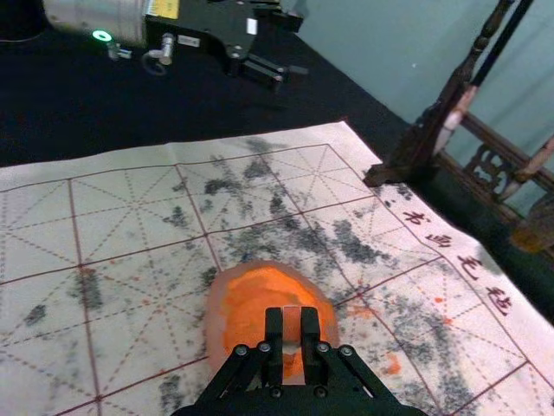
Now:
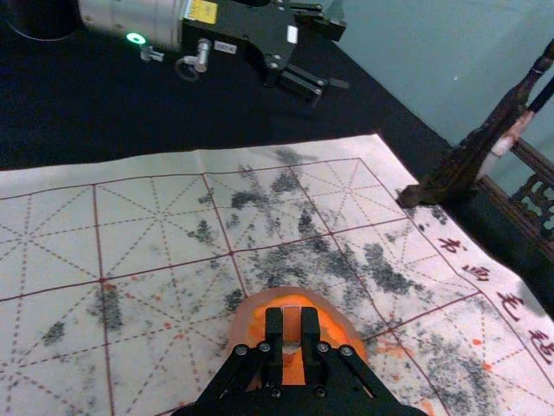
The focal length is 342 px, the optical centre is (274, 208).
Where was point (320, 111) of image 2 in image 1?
[289, 103]
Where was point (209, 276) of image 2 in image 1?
[185, 256]
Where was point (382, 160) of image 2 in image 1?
[349, 145]
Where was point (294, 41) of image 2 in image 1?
[254, 32]
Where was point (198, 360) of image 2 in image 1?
[177, 331]
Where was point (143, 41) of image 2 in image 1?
[109, 38]
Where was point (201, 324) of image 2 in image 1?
[178, 299]
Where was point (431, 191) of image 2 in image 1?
[394, 170]
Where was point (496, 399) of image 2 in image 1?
[456, 349]
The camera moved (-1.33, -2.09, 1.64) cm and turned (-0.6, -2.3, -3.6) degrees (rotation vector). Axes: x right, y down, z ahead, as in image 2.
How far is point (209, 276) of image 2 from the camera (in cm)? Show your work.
In image 1: (185, 256)
Lens distortion: small
Without the rotation = (185, 256) rotated by (0.6, 2.3, 3.6) degrees = (197, 247)
Shift in y = 247 - 276 = -29 px
Pixels from centre = 247 - 208 = 39 px
Depth = (focal length * move down - pixels from centre * move ahead) / shift = (342 * (-2.09) - 39 * 1.64) / (-29) = (-714.78 - 63.96) / (-29) = -778.74 / (-29) = 26.9 cm
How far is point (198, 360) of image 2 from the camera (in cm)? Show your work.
In image 1: (177, 331)
Lens distortion: small
Without the rotation = (177, 331) rotated by (0.6, 2.3, 3.6) degrees = (185, 320)
Shift in y = 320 - 360 = -40 px
Pixels from centre = 320 - 208 = 112 px
Depth = (focal length * move down - pixels from centre * move ahead) / shift = (342 * (-2.09) - 112 * 1.64) / (-40) = (-714.78 - 183.68) / (-40) = -898.46 / (-40) = 22.5 cm
